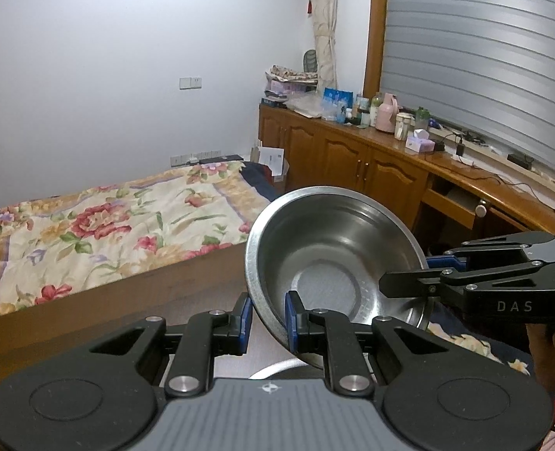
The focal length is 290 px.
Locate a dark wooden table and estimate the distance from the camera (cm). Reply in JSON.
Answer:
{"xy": [207, 300], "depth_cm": 36.5}

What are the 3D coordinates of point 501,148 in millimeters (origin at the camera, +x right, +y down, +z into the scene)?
(1169, -410, 1129)

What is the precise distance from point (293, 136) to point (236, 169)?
65.8 centimetres

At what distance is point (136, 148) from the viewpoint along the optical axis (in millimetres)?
1797

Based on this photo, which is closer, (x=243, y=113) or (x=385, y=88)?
(x=385, y=88)

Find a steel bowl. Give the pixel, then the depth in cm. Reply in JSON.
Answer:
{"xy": [331, 258], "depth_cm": 21.0}

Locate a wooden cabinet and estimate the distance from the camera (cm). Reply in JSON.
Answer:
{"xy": [366, 161], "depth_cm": 141.4}

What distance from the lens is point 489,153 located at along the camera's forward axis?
113.1 cm

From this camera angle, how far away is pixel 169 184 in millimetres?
1249

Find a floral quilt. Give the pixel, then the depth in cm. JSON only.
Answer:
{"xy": [113, 227], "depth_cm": 93.8}

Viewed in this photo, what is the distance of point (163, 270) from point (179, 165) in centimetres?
180.9

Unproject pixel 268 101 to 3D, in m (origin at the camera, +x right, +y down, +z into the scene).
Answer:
(-0.063, -0.940, 2.049)

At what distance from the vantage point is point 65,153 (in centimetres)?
150.0

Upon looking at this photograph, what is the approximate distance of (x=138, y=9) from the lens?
1.31 meters

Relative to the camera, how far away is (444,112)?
1.36 m

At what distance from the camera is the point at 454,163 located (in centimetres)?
116.5

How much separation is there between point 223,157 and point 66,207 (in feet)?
4.51

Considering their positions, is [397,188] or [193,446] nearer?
[193,446]

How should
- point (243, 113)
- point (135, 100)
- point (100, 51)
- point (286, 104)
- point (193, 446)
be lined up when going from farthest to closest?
point (243, 113) → point (286, 104) → point (135, 100) → point (100, 51) → point (193, 446)

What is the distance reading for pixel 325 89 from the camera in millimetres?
1852

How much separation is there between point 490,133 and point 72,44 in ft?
8.15
